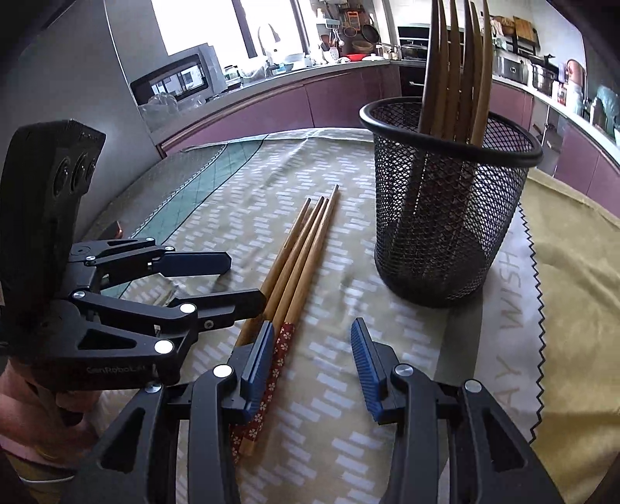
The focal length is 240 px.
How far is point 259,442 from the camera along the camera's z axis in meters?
0.096

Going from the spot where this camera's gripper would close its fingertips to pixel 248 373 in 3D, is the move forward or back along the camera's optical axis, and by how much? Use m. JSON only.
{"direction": "back", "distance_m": 0.050}

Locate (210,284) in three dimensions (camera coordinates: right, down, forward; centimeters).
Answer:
(-7.8, 1.2, 17.2)

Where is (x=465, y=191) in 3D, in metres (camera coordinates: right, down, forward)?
(0.055, -0.028, 0.069)

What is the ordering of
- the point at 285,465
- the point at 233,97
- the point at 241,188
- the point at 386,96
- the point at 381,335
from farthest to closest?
the point at 386,96 → the point at 233,97 → the point at 241,188 → the point at 381,335 → the point at 285,465

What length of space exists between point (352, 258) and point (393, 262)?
3.8 centimetres

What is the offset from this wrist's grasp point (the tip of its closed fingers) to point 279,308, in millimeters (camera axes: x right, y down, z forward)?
(-21, -13, 12)

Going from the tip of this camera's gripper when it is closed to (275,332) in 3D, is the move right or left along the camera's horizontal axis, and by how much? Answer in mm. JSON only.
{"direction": "left", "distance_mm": 22}

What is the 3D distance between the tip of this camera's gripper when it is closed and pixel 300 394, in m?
0.035

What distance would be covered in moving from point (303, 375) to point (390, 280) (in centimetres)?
7.4

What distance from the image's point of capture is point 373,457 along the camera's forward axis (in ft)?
0.270

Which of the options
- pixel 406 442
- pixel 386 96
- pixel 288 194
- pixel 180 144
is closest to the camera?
pixel 406 442

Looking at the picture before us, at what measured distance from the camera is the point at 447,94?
0.090 meters

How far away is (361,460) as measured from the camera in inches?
3.25

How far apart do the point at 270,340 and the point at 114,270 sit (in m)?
0.112

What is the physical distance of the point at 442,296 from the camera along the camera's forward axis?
11.9 cm

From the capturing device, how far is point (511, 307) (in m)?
0.109

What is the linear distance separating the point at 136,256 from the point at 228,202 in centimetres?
13.5

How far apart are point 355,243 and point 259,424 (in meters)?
0.133

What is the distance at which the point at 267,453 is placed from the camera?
0.092 meters

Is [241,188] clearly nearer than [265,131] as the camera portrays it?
Yes

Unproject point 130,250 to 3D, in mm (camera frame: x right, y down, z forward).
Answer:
(-135, -13, 139)

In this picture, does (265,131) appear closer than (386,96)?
Yes

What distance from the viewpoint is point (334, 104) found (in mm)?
1096

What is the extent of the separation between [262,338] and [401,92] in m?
2.359

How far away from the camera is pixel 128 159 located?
14.85 inches

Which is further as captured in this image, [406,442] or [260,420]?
[260,420]
